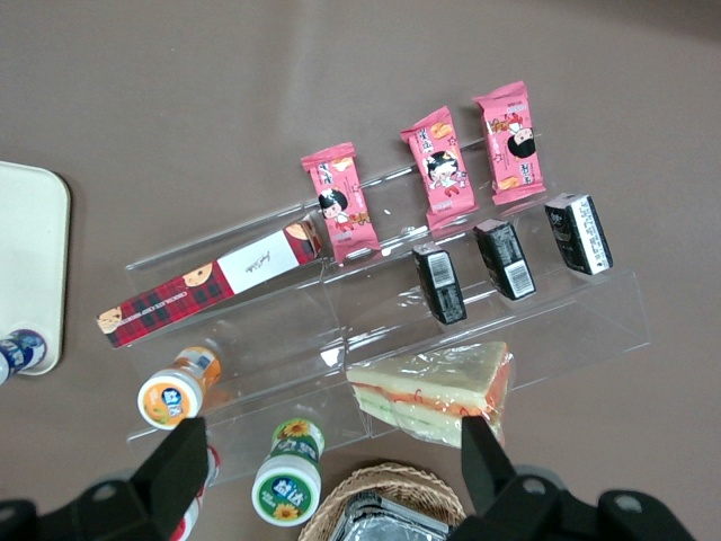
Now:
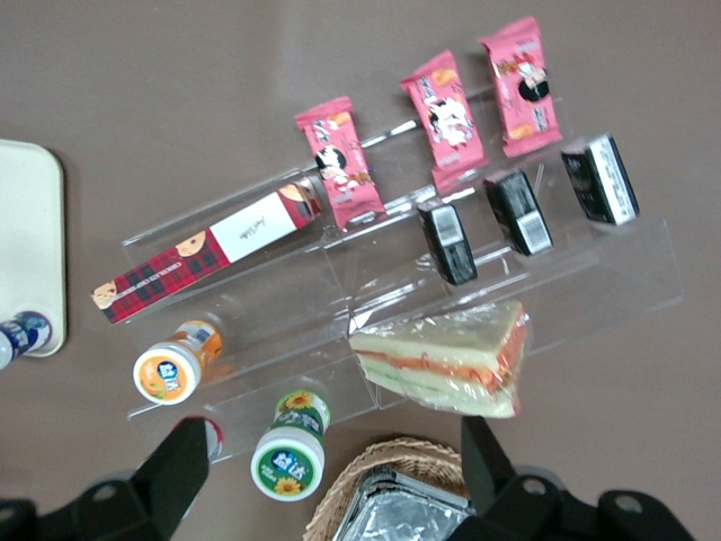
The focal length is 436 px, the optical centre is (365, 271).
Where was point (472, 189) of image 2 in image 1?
[463, 234]
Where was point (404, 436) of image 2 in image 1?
[390, 462]
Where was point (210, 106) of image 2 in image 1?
[218, 141]
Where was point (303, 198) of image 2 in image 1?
[307, 237]
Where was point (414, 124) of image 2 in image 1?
[410, 169]
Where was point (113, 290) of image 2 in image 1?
[118, 315]
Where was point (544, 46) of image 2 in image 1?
[531, 106]
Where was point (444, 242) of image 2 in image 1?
[437, 285]
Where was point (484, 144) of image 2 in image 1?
[475, 192]
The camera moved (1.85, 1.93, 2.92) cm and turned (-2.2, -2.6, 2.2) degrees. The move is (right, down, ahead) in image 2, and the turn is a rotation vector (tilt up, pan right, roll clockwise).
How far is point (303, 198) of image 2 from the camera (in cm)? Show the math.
Match in image 1: (307, 237)
Lens distortion: small
With the camera's turn undone = (307, 237) rotated by (2.2, 2.6, -2.2) degrees = (325, 222)
Disparity in y = 222 − 198 = 24 px
Pixels from centre = 222 − 271 = -49 px
Depth = (focal length × move down − pixels from centre × move ahead) / disparity = (436 × 1.93 − (-49) × 2.92) / 24 = (841.48 − (-143.08)) / 24 = 984.56 / 24 = 41.0 cm
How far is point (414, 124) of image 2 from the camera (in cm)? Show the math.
Match in image 1: (410, 169)
Lens distortion: small
With the camera's turn undone = (410, 169) rotated by (2.2, 2.6, -2.2) degrees = (426, 148)
Disparity in y = 148 − 124 = 24 px
Pixels from centre = 148 − 271 = -123 px
Depth = (focal length × move down − pixels from centre × move ahead) / disparity = (436 × 1.93 − (-123) × 2.92) / 24 = (841.48 − (-359.16)) / 24 = 1200.64 / 24 = 50.0 cm
